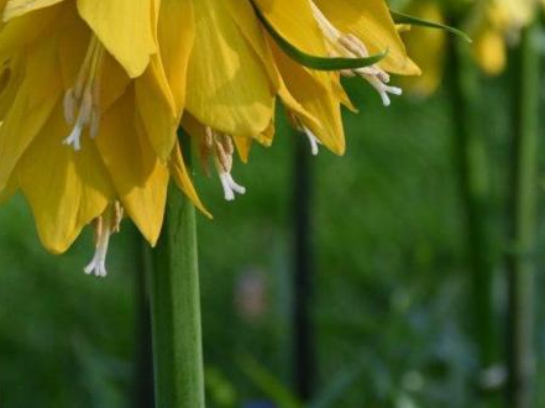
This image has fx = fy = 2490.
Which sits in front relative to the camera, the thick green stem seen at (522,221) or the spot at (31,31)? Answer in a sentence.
Between the thick green stem seen at (522,221) and the spot at (31,31), the one more in the foreground is the spot at (31,31).
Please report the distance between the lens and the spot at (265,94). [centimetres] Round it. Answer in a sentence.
The spot at (265,94) appears at a camera distance of 68 cm.
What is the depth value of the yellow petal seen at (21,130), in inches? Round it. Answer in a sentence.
The yellow petal seen at (21,130) appears at a camera distance of 27 in.
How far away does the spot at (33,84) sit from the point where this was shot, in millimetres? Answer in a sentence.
Seen from the camera, the spot at (33,84) lies at a depth of 688 mm.
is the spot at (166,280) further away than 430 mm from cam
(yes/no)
yes
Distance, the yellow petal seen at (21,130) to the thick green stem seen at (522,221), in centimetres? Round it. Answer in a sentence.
distance from the yellow petal seen at (21,130) to the thick green stem seen at (522,221) is roughly 48 cm
